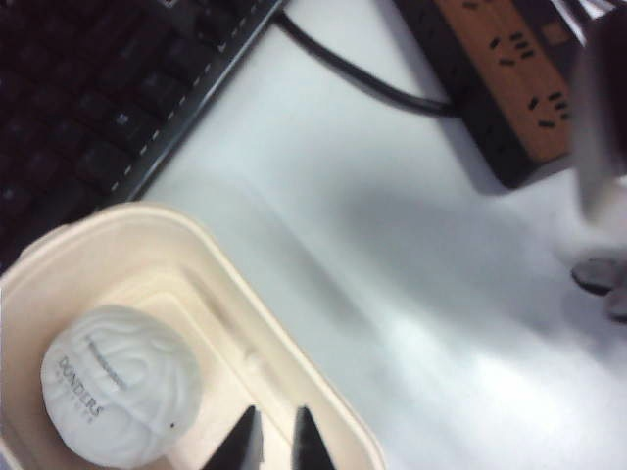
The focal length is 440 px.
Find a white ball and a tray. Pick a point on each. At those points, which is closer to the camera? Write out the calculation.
White ball: pixel (120, 396), depth ≈ 17.6 cm
Tray: pixel (323, 412), depth ≈ 19.7 cm
Depths: 17.6 < 19.7
Closer: white ball
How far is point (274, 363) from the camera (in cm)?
21.4
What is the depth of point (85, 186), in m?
0.213
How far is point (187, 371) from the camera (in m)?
0.193
